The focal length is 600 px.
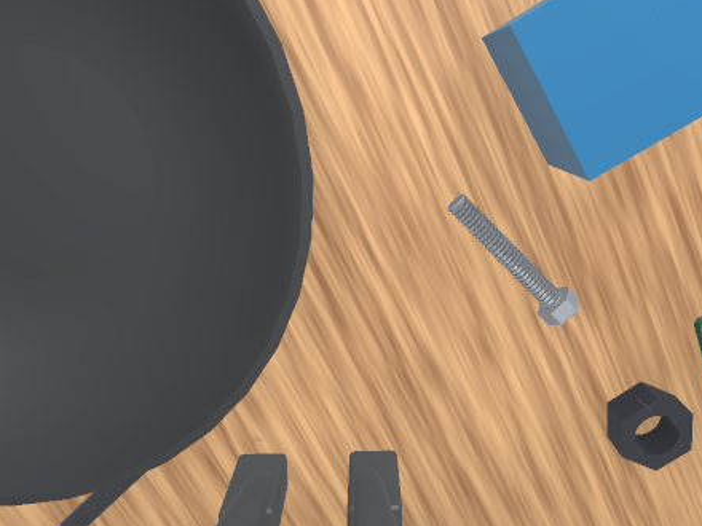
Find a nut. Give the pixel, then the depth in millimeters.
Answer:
(654, 440), 220 millimeters

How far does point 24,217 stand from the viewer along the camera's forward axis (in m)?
0.204

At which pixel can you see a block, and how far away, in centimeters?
(632,50), 15.1 centimeters

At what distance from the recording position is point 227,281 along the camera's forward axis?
0.635 feet

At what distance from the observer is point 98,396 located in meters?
0.203

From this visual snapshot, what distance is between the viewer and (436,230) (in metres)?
0.206

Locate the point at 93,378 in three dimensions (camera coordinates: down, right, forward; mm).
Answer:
(38, -86, 206)

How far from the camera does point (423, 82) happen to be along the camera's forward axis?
0.192 m

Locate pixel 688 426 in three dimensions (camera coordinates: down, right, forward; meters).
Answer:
(0.059, 0.122, 0.210)

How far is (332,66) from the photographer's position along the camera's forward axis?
0.191 metres

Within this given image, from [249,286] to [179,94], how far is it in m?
0.064

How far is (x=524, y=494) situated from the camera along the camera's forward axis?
235 millimetres

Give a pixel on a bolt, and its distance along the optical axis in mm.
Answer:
(517,263), 199 mm

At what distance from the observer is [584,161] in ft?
0.523

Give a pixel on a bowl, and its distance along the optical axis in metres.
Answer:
(67,182), 0.200 metres
